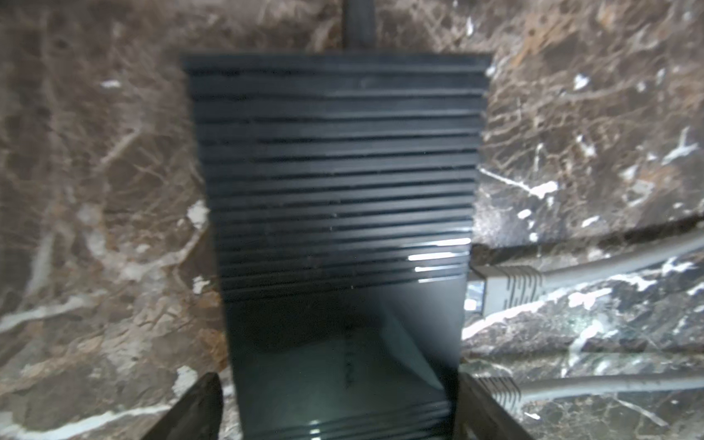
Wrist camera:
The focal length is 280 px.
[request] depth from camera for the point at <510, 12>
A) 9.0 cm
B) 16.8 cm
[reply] A
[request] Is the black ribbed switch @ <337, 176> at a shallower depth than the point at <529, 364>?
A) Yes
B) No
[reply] A
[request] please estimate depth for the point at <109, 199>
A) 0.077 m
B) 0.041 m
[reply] A
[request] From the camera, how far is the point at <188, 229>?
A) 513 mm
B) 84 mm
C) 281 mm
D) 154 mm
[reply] B
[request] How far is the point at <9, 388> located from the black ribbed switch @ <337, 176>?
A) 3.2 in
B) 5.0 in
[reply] B
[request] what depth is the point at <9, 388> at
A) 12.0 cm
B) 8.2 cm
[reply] B
